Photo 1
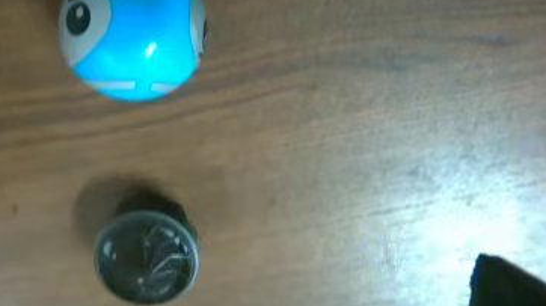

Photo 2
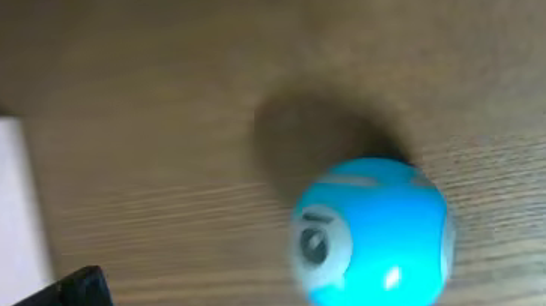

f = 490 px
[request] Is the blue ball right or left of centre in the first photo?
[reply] Left
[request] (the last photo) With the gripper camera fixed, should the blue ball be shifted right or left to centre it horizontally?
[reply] Left
